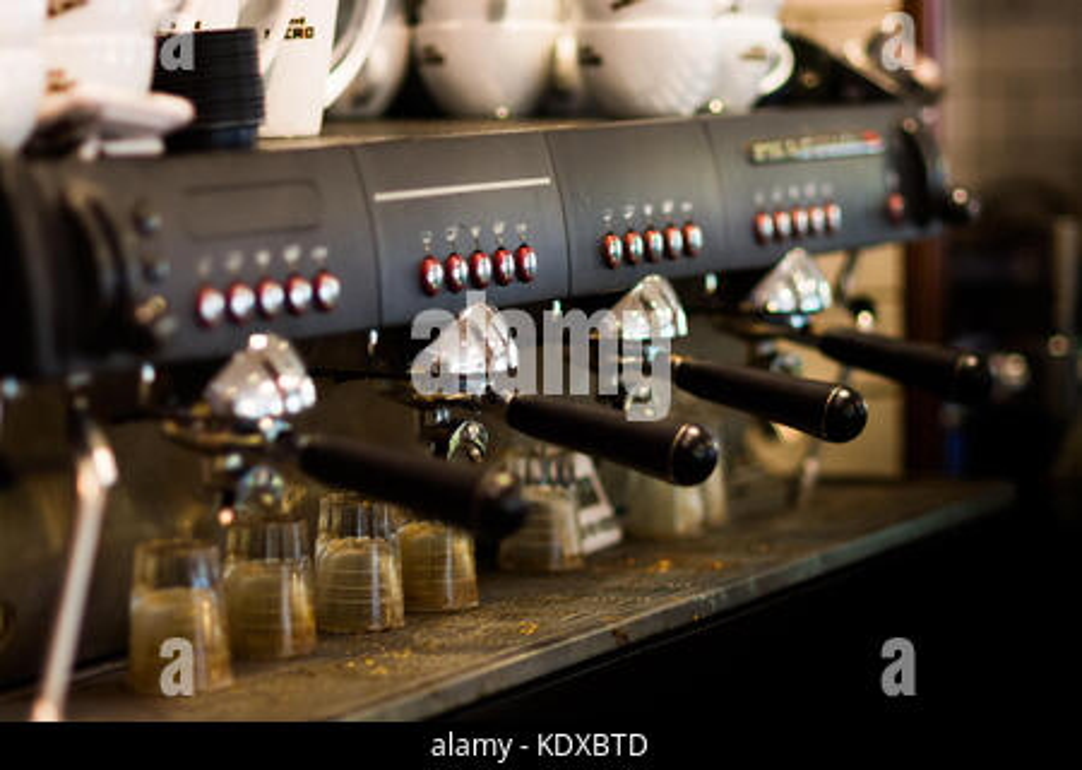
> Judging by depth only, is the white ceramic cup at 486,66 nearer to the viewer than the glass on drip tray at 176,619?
No.
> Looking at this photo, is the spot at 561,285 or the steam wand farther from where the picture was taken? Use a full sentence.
For the spot at 561,285 versus the steam wand, the deeper object is the spot at 561,285.
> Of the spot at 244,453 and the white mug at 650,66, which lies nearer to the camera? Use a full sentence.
In the comparison between the spot at 244,453 and the white mug at 650,66, the closer to the camera is the spot at 244,453.
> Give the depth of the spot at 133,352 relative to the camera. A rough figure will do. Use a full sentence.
From the lens, the spot at 133,352 is about 142 centimeters away.
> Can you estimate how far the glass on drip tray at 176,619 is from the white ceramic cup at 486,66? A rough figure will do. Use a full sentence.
The distance of the white ceramic cup at 486,66 from the glass on drip tray at 176,619 is about 53 centimeters.
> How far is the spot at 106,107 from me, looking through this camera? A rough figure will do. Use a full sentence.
The distance between the lens and the spot at 106,107 is 143 centimeters.
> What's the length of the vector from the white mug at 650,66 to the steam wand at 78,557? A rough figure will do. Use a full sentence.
In the real scene, the white mug at 650,66 and the steam wand at 78,557 are separated by 61 centimeters, point to point.
